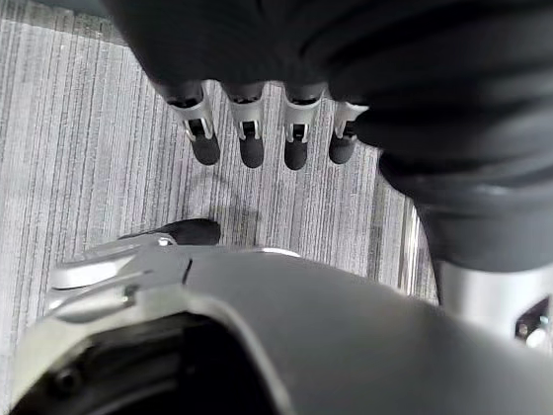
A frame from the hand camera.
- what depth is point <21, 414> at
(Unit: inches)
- Around 2.4 in
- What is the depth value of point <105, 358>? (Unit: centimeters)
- Around 6.6 cm
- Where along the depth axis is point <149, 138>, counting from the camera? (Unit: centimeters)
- Around 55.9 cm
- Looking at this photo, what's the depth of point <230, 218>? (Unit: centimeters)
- Around 58.5 cm
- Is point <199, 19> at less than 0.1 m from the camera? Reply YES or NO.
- YES
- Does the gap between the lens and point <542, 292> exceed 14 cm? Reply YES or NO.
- NO
